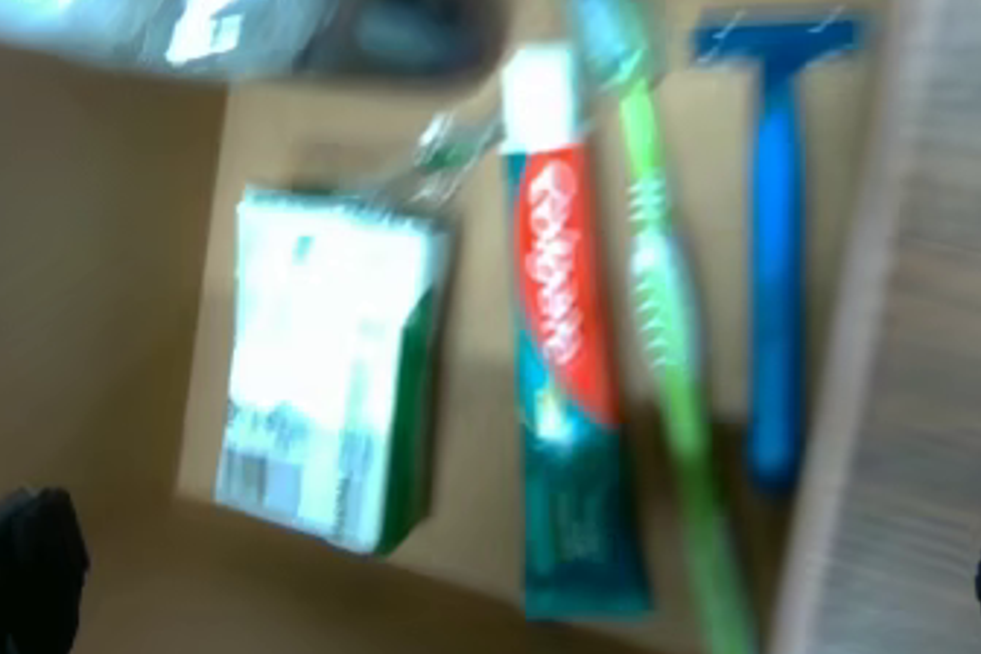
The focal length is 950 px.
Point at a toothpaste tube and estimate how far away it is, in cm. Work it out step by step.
Position in the image: (588, 582)
Opposite edges: (561, 43), (587, 615)
Size in the image = √((587 − 561)² + (615 − 43)²) = 573 px
Real size ≈ 14.8 cm
Distance = focal length × real size ÷ size in the image = 950 × 14.8 ÷ 573 = 24.5 cm
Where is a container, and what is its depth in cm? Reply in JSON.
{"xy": [100, 144], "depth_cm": 23.9}
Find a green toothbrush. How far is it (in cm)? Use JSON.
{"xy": [605, 13], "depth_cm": 23.6}
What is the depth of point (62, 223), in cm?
23.2
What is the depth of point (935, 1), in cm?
22.4
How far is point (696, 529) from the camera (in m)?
0.24
